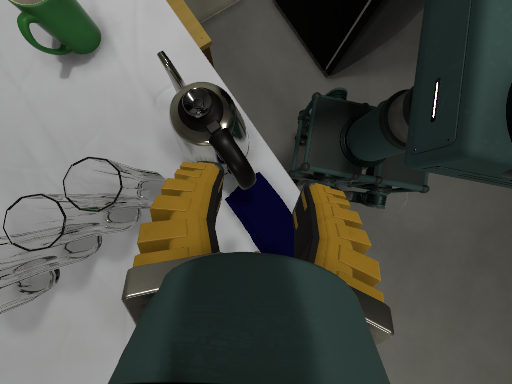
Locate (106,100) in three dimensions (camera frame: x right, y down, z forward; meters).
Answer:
(-0.300, -0.184, 0.365)

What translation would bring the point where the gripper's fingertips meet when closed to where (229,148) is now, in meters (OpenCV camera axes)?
(-0.037, -0.061, 0.115)

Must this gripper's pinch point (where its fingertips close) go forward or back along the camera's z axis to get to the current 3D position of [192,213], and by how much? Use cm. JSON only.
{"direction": "back", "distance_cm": 4.3}

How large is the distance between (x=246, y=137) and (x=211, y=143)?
0.330 ft

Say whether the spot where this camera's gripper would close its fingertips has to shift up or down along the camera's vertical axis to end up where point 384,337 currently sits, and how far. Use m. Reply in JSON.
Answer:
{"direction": "down", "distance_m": 0.036}

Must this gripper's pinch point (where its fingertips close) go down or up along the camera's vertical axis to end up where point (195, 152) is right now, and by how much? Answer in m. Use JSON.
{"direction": "up", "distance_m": 0.063}

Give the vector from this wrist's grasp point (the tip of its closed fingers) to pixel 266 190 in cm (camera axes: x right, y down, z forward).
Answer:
(1.9, -0.8, 25.1)

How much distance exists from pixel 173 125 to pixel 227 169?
12.8cm

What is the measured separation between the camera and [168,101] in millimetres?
374

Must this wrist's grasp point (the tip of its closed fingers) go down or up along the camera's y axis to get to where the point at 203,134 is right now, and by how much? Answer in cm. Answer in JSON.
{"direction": "up", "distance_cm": 8.0}

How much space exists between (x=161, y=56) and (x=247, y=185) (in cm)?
20.7

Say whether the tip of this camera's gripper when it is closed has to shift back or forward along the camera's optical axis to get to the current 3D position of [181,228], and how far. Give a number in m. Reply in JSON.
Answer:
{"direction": "back", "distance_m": 0.051}

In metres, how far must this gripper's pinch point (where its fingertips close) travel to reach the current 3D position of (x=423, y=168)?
0.321

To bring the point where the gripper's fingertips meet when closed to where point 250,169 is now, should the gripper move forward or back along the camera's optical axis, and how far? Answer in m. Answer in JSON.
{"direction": "forward", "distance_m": 0.135}

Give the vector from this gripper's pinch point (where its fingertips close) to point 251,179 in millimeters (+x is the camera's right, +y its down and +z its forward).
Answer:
(-9, -24, 148)

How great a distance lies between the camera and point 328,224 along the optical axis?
8.6 cm

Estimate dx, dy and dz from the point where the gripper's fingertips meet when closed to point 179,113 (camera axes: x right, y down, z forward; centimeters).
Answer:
(-10.0, -10.5, 11.2)

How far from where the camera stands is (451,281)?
120.6cm

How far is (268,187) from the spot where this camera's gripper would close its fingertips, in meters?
0.252

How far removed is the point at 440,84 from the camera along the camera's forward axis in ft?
0.875
